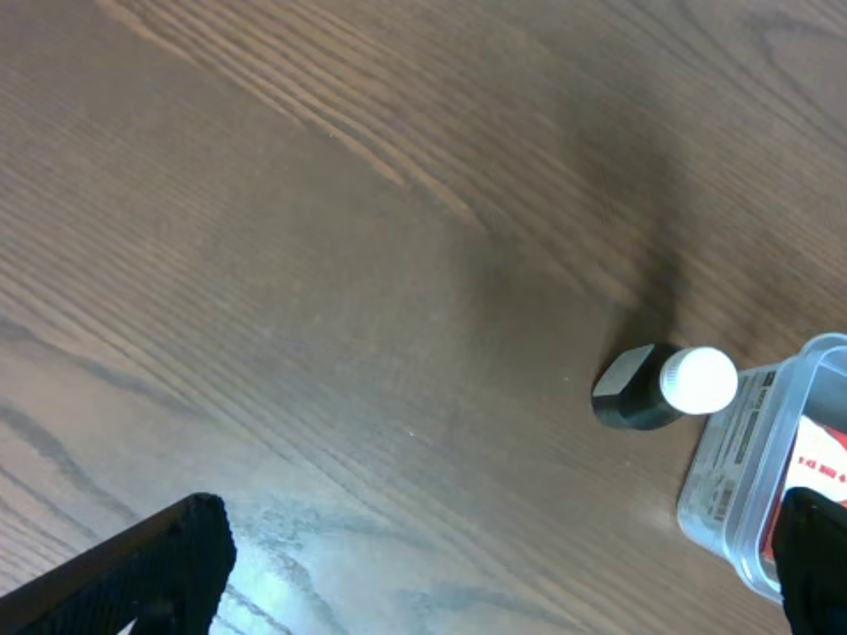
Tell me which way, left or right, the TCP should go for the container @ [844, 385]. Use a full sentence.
Aligning the TCP with the container requires a shift to the right.

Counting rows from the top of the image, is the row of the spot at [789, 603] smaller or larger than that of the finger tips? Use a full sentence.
The row number is larger for the spot at [789, 603].

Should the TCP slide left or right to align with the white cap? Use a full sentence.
For alignment with the white cap, the direction of travel is right.

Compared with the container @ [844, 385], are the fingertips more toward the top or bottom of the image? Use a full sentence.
The fingertips are closer to the bottom edge than the container @ [844, 385].

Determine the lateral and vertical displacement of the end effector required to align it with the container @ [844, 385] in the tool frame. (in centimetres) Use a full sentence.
To center the container @ [844, 385] on the tool axis, the gripper moves 19.8 cm to the right and 10.2 cm down.

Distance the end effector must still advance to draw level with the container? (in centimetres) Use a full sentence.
For the fingertips to be even with the container, the arm must advance 19.9 cm.

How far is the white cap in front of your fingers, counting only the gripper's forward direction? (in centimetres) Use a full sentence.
In the pointing direction, the distance still to close between the jaws and the white cap is 14.8 cm.

